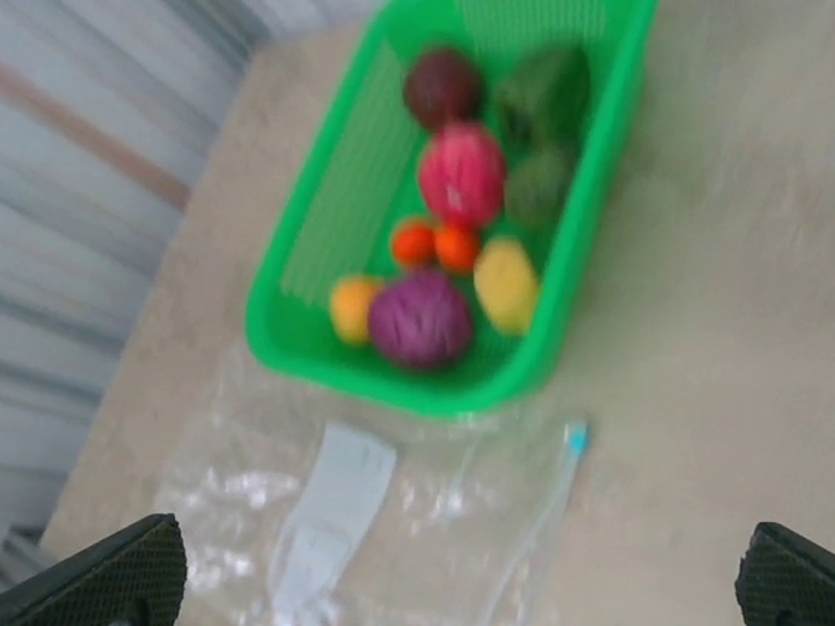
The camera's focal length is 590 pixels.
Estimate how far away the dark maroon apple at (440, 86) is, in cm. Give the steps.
Real span ≈ 7.1 cm
Endpoints: (403, 100), (480, 73)
Span in the image = √((480 - 403)² + (100 - 73)²) = 82 px
Depth = focal length · real span / span in the image = 590 · 7.1 / 82 = 51.1 cm
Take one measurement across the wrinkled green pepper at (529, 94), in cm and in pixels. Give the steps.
Real span ≈ 7.9 cm
Endpoints: (494, 94), (589, 94)
Span in the image = 589 - 494 = 95 px
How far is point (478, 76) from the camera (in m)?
0.51
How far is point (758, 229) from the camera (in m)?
0.38
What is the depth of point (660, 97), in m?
0.45
